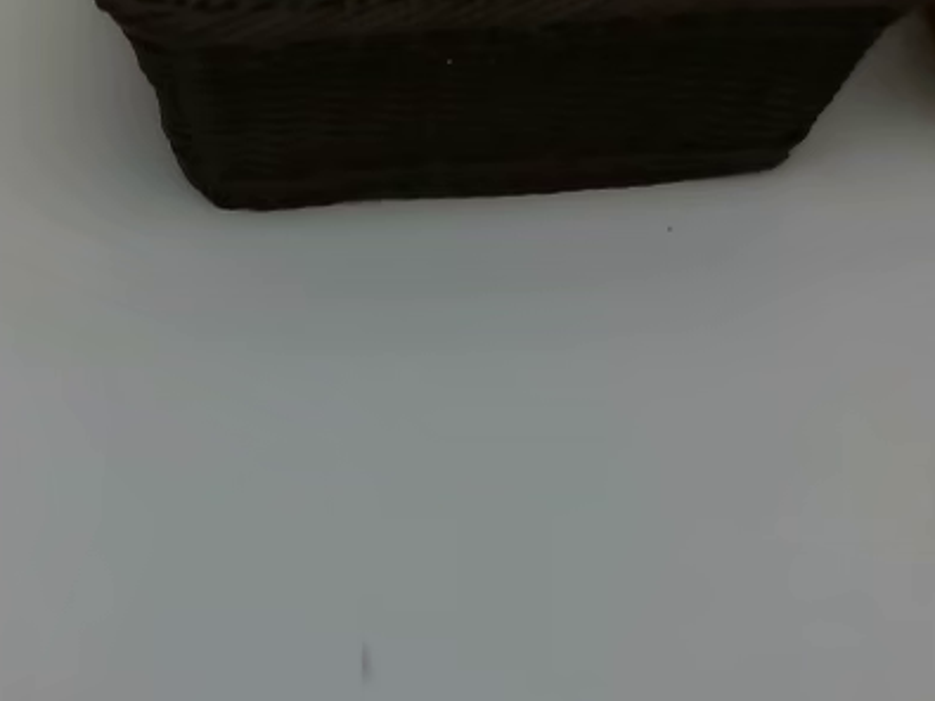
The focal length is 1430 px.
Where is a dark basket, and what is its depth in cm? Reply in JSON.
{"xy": [538, 76], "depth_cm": 48.7}
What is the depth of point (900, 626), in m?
0.451
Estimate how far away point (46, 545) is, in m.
0.449
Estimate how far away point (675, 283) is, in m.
0.532
